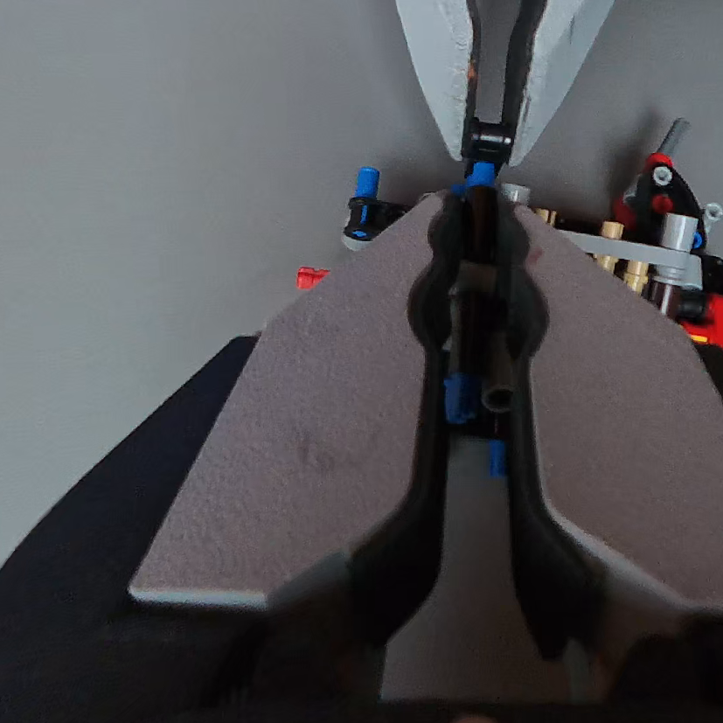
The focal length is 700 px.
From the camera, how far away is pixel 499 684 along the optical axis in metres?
0.163

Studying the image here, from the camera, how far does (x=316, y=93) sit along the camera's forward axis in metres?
0.184

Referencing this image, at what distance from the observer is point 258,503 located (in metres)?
0.078

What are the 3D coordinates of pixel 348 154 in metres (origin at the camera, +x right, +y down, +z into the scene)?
(-0.002, -0.056, 0.182)

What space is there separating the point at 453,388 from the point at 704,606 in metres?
0.083

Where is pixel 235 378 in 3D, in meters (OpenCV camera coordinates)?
(-0.015, 0.001, 0.094)

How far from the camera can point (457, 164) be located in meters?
0.185

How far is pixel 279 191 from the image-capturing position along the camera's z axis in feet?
0.585

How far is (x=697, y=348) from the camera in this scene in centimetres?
8.8

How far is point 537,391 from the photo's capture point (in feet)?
0.280

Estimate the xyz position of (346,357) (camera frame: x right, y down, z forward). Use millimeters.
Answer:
(-1, -1, 94)

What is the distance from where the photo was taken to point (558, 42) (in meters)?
0.129

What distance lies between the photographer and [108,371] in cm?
16.7
